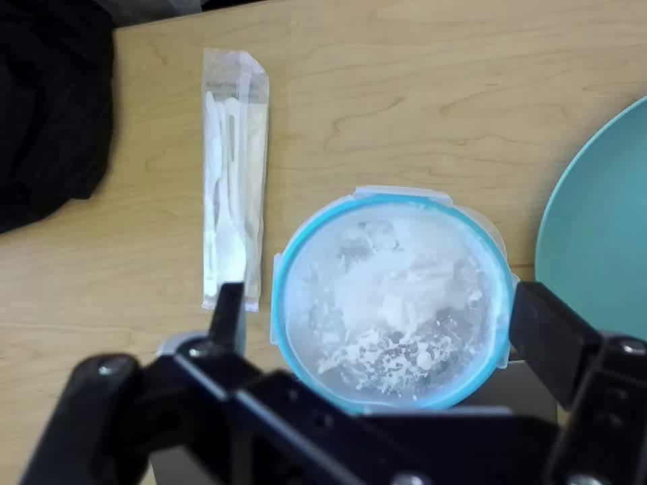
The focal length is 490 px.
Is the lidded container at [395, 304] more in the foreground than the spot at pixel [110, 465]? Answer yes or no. no
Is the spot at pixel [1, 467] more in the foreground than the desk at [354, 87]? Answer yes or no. no
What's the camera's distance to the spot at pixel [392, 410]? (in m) 0.36 m
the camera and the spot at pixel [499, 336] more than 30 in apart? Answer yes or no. no
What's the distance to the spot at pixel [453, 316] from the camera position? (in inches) 14 in
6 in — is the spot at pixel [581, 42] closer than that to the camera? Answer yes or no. no
